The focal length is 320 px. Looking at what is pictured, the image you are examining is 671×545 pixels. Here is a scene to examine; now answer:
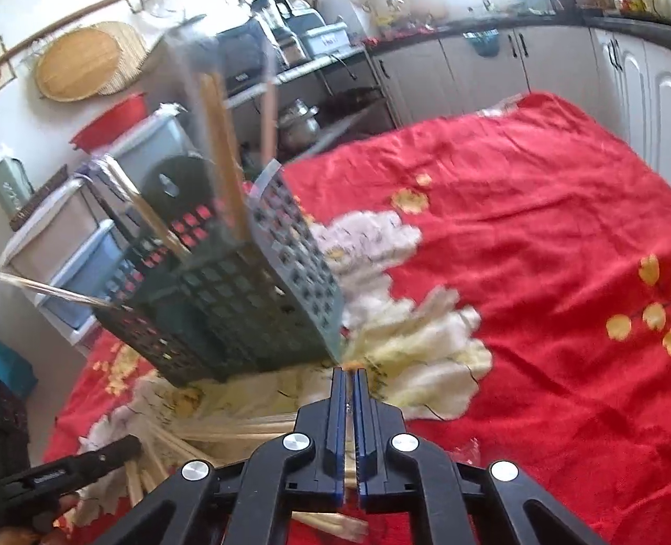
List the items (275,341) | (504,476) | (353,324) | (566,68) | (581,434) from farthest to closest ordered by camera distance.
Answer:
1. (566,68)
2. (353,324)
3. (275,341)
4. (581,434)
5. (504,476)

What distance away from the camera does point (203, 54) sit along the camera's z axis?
10.5 centimetres

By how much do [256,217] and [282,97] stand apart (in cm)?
175.5

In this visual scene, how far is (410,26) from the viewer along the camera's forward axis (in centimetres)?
157.0

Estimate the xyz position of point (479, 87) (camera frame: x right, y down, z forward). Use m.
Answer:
(0.749, -1.013, 1.397)

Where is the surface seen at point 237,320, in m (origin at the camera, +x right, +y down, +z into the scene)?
(-0.061, 0.029, 0.192)

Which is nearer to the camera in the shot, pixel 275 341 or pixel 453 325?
pixel 453 325

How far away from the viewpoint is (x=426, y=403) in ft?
0.51

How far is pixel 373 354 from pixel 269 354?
72 millimetres

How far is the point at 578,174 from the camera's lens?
8.94 inches

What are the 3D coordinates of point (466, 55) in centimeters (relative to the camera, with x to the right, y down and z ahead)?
(65.5, -114.9, 128.9)

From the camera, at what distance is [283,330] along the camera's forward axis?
194 millimetres

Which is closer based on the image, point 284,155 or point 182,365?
point 182,365

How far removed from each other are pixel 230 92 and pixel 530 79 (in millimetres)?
1409

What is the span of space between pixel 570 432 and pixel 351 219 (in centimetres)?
27.9

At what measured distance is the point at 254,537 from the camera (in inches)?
1.72

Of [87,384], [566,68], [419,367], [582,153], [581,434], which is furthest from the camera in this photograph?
[566,68]

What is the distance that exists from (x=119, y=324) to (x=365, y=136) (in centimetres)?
163.7

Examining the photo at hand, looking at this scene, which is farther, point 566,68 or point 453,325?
point 566,68

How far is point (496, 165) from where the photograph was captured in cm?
29.4

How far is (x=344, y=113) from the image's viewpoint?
1.61m

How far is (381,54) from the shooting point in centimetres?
152.3
